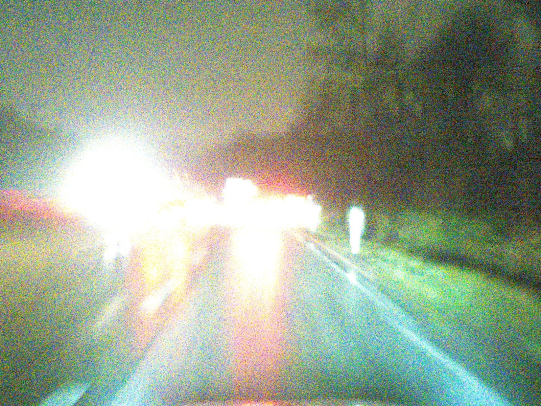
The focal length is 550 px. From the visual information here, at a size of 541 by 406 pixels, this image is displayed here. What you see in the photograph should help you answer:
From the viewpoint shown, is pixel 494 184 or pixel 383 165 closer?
pixel 494 184

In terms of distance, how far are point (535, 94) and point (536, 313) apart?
61.0ft

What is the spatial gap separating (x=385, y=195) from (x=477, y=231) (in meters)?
15.6

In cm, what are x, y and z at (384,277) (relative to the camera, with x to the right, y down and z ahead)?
(225, 140, 1074)

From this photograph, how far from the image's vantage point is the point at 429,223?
1890cm

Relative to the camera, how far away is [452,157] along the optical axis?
83.8 ft

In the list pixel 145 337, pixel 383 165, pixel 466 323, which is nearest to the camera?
pixel 145 337

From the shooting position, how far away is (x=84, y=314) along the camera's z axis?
7.12 metres

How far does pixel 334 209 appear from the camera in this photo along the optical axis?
41156 millimetres

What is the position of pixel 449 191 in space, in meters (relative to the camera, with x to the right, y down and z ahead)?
(7.13, -0.44, 21.65)

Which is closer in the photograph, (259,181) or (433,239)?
(433,239)

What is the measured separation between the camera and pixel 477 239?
1649 cm

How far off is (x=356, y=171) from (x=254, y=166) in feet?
118

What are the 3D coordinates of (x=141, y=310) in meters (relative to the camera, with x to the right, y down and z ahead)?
(-1.75, 1.39, 7.43)

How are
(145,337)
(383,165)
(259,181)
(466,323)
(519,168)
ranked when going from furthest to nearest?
(259,181) > (383,165) > (519,168) > (466,323) > (145,337)

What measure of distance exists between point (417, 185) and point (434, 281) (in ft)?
44.8

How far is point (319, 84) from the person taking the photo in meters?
35.7

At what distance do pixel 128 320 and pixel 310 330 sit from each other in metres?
2.25

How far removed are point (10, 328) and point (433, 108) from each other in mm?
32347

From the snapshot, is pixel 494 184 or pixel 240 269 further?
pixel 494 184

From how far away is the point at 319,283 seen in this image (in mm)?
10224

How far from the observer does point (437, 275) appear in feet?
34.9

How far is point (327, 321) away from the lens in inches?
277
